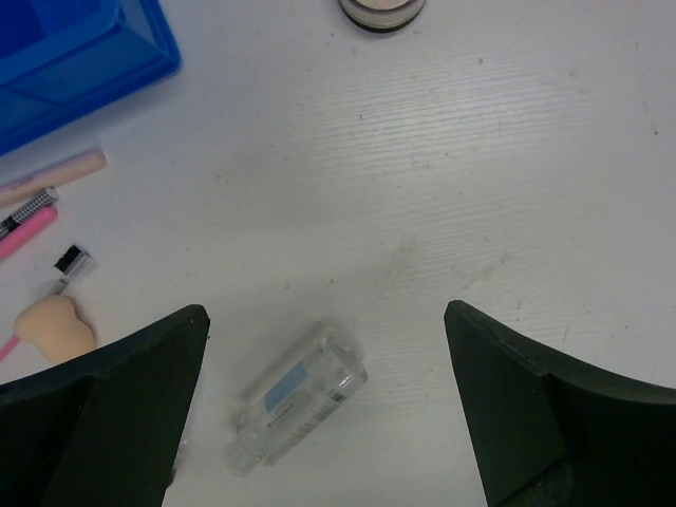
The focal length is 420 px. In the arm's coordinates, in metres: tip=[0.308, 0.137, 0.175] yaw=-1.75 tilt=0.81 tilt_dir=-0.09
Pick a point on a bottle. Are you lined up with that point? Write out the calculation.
Bottle: at (330, 374)
Going straight down, the gripper lands at: (353, 268)
Gap right in the image ≈ -0.014 m
Gap up in the image ≈ -0.065 m
Image right, in the arm's axes = (cos(yaw), sin(yaw)) = (cos(-1.75), sin(-1.75)) = (-0.178, -0.984)
Image up, in the arm's axes = (-sin(yaw), cos(yaw)) = (0.984, -0.178)
Move = gap right × image right + gap up × image up = -0.014 × (-0.178, -0.984) + (-0.065) × (0.984, -0.178) = (-0.061, 0.025) m
Target = tip + move = (0.308, 0.137) + (-0.061, 0.025) = (0.247, 0.162) m
Length of the move = √((-0.061)² + 0.025²) = 0.066 m
Lined up (within 0.02 m)? 0.066 ≥ 0.02, so no
